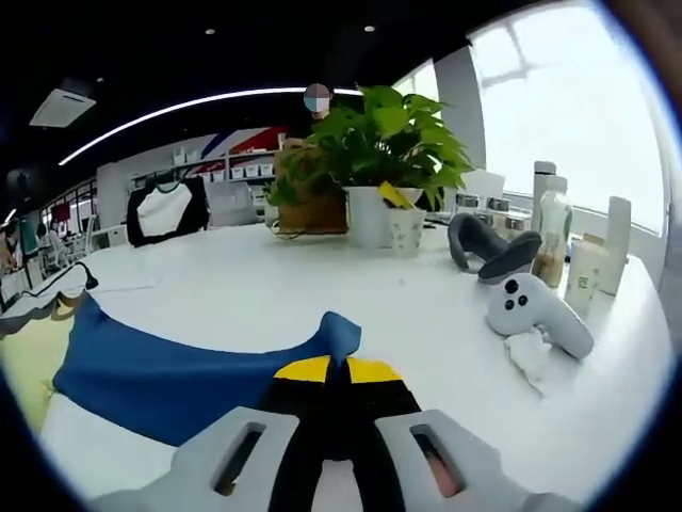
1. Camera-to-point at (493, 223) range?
approx. 36.1 centimeters
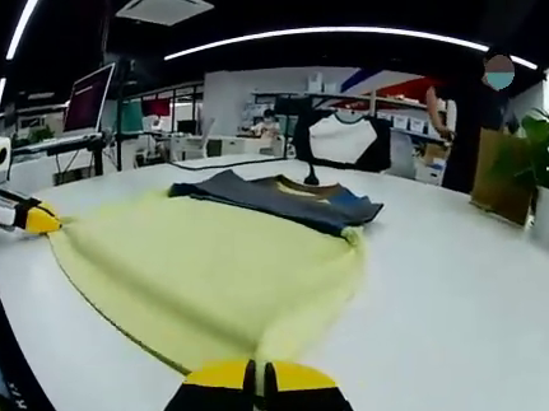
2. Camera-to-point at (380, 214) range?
approx. 42.7 centimeters
